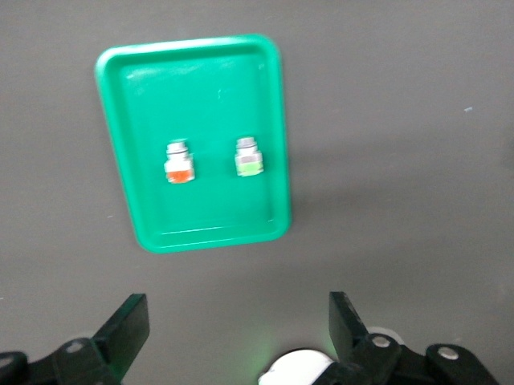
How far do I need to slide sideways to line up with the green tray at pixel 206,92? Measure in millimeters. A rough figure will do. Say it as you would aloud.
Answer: seventy-five millimetres to the left
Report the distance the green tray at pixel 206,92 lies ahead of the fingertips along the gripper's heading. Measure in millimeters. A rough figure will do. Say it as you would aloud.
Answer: three hundred forty-three millimetres
